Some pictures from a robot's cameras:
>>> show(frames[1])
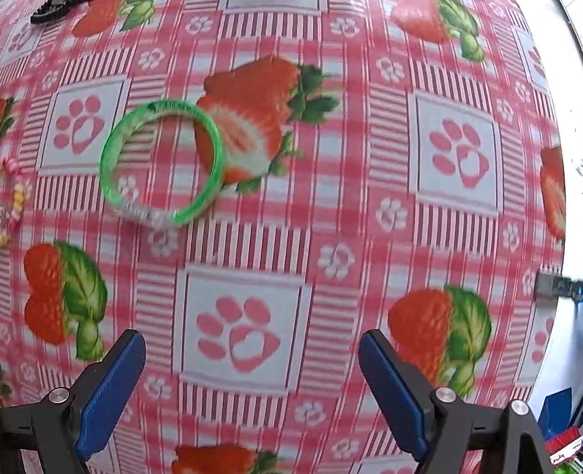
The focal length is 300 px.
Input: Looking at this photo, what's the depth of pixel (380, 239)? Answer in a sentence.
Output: Pixel (380, 239) is at a depth of 18.5 cm.
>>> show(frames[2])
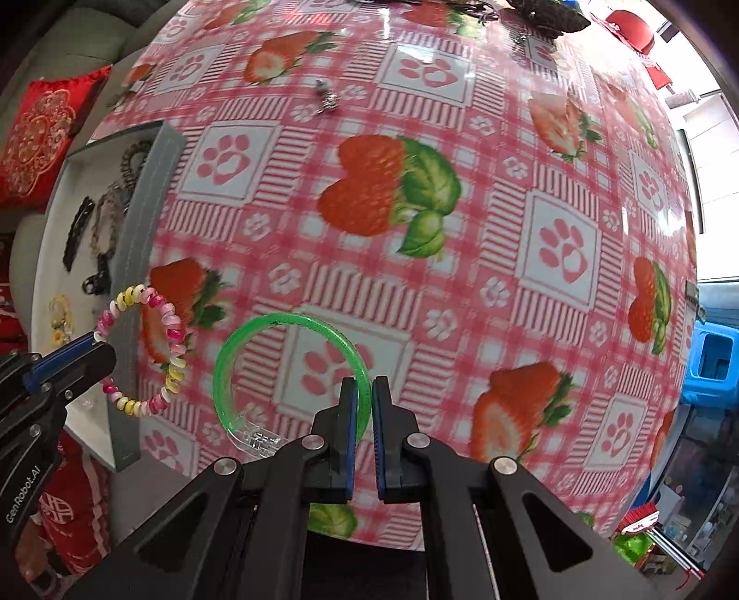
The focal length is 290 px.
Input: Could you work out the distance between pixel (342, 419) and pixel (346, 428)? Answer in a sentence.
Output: Pixel (346, 428) lies at a distance from pixel (342, 419) of about 0.4 cm.
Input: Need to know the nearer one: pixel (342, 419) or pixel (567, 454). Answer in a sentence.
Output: In the comparison between pixel (342, 419) and pixel (567, 454), the closer to the camera is pixel (342, 419).
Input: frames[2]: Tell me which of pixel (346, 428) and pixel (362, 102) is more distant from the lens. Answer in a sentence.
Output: Of pixel (346, 428) and pixel (362, 102), the one sitting further away is pixel (362, 102).
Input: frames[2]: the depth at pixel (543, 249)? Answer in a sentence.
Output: In camera coordinates, pixel (543, 249) has a depth of 13.7 cm.
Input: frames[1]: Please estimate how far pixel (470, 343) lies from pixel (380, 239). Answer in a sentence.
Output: The segment joining pixel (470, 343) and pixel (380, 239) has a length of 11.2 cm.
